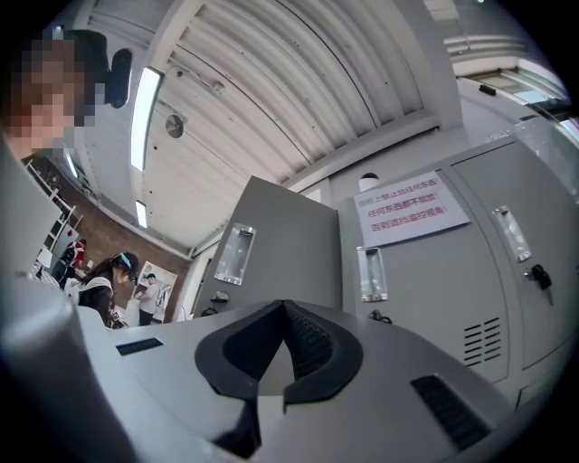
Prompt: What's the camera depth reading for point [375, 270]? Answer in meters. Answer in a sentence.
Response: I'd estimate 0.22 m.

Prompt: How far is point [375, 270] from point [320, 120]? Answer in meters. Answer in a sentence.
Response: My estimate is 1.31 m.

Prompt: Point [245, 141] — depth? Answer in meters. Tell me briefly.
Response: Close to 1.20 m.

